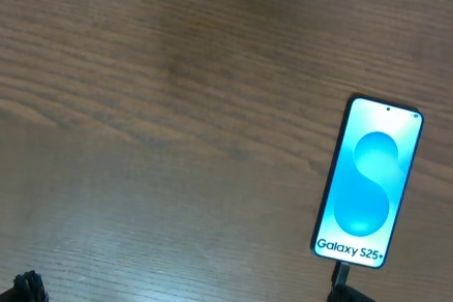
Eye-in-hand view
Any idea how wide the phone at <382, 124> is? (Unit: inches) 3.0 in
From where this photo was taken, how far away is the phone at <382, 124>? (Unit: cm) 31.6 cm
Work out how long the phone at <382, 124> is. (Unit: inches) 6.2 in
